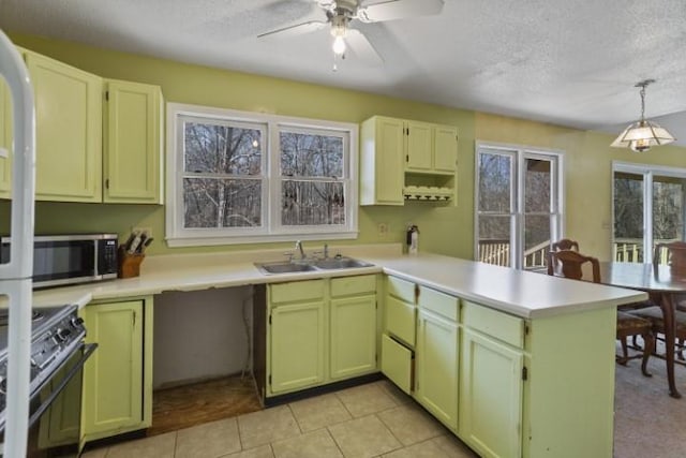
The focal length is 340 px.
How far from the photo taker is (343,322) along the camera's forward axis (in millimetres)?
2426

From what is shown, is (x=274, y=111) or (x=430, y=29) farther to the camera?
(x=274, y=111)

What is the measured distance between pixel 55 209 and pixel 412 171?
2640 millimetres

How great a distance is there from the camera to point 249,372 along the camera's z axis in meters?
2.74

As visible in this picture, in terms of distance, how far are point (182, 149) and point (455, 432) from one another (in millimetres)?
2623

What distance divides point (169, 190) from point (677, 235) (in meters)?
7.35

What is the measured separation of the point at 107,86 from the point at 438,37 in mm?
2075

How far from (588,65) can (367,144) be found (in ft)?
5.76

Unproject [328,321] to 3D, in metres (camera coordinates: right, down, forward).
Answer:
(-0.10, 0.64, 2.38)

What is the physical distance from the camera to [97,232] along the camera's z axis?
230cm

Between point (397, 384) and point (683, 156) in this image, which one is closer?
point (397, 384)

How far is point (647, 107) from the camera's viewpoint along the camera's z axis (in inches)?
139

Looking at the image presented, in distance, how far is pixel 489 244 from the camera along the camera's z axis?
12.9ft

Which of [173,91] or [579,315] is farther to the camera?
[173,91]

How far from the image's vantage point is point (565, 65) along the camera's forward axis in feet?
8.36

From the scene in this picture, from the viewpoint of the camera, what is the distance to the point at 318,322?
2.34 m

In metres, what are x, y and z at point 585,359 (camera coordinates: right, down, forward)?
(1.12, 0.60, 1.57)

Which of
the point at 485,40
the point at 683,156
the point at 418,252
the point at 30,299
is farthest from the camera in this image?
the point at 683,156

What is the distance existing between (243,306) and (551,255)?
2.62 metres

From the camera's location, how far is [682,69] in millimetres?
2588

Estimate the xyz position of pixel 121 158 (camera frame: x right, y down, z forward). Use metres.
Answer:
(-1.38, -0.44, 2.12)

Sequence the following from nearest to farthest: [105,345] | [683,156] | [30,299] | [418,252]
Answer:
[30,299] < [105,345] < [418,252] < [683,156]

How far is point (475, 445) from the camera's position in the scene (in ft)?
5.68
